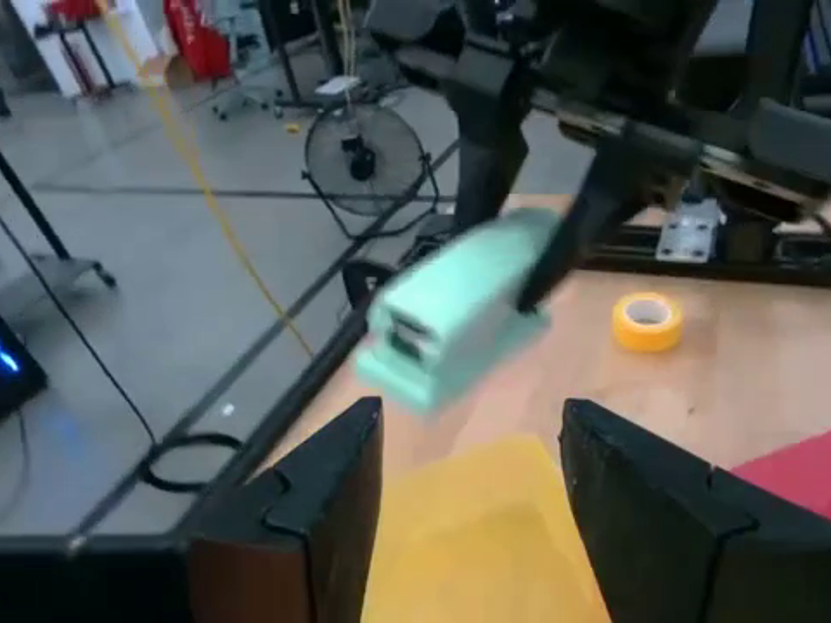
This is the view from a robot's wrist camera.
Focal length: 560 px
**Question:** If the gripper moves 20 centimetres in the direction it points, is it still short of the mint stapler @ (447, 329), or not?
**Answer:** Nope

